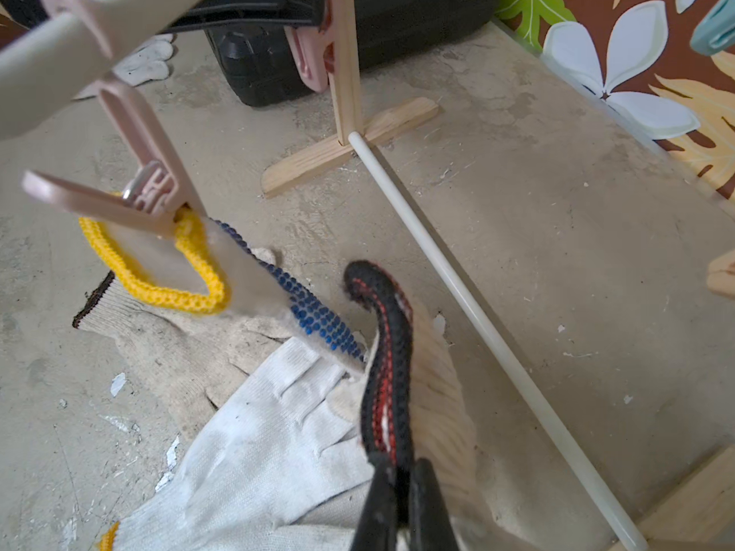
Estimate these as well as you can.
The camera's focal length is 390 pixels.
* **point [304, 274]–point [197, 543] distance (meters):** 0.204
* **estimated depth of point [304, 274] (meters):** 0.378
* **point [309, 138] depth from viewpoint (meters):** 0.457
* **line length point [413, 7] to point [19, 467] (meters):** 0.559
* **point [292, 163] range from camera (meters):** 0.427
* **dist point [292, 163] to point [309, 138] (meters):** 0.049
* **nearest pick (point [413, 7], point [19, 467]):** point [19, 467]
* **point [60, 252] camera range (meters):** 0.412
